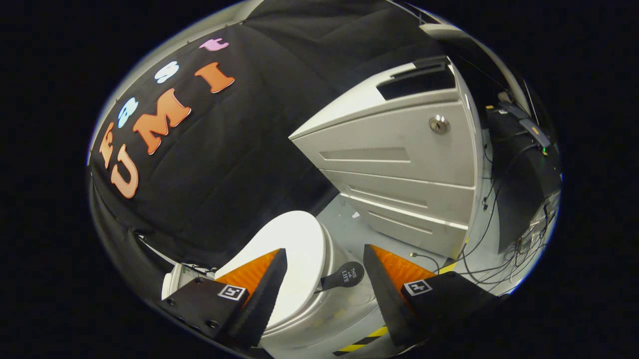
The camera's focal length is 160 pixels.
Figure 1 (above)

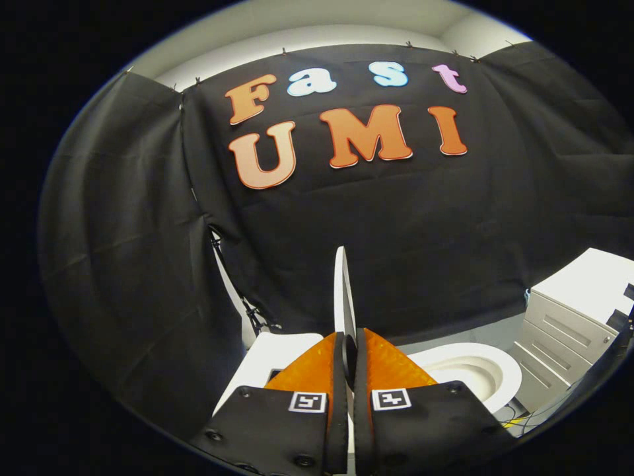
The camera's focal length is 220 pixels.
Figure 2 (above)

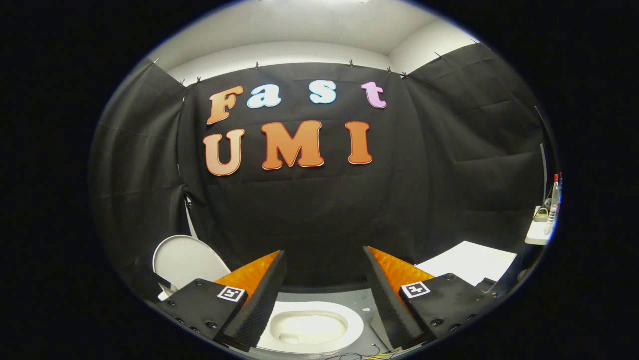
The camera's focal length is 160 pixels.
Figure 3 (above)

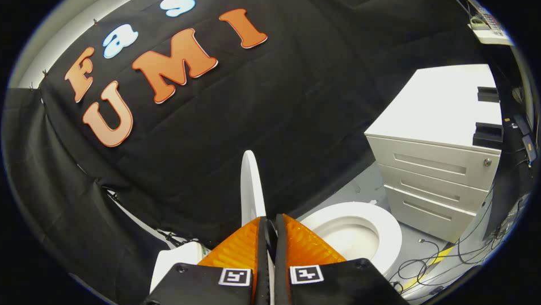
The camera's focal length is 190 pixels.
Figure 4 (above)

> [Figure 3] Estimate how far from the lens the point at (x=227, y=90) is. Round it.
Around 97 cm
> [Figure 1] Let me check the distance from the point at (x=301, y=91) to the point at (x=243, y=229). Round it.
Around 127 cm
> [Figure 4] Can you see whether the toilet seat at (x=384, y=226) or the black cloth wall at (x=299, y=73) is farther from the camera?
The black cloth wall
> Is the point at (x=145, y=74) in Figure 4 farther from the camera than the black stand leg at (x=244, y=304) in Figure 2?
No
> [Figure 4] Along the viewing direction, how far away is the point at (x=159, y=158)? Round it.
Around 97 cm
